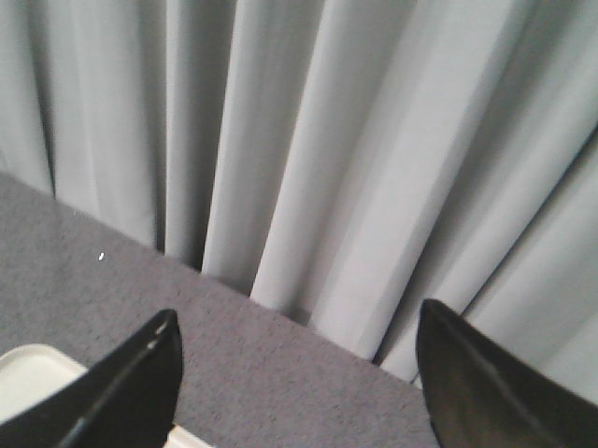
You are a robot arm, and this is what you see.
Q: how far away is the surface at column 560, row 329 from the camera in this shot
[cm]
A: approx. 50.2 cm
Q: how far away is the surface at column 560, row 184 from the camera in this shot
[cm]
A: approx. 42.0 cm
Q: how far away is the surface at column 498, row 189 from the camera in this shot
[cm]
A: approx. 43.2 cm
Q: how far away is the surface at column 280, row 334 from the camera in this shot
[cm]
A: approx. 59.9 cm
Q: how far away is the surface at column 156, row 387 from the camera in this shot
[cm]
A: approx. 9.5 cm
